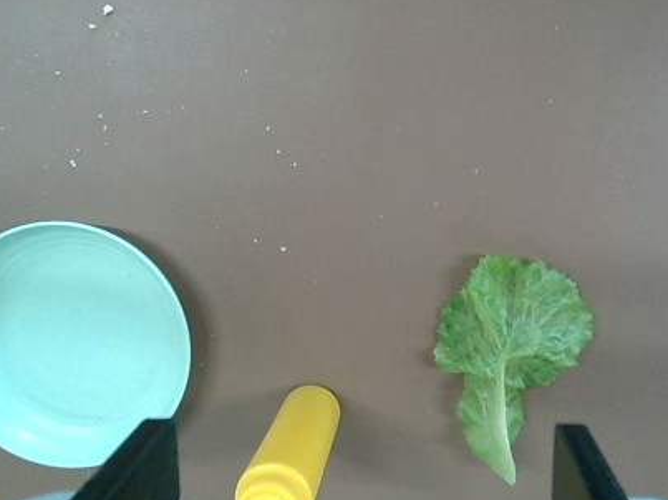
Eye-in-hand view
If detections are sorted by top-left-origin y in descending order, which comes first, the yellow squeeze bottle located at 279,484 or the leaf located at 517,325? The yellow squeeze bottle.
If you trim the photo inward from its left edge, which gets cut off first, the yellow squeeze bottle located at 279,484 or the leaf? The yellow squeeze bottle.
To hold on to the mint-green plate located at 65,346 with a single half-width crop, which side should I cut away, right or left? Right.
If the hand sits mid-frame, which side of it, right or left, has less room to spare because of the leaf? Right.
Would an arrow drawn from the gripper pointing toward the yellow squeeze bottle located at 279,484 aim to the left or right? Left.
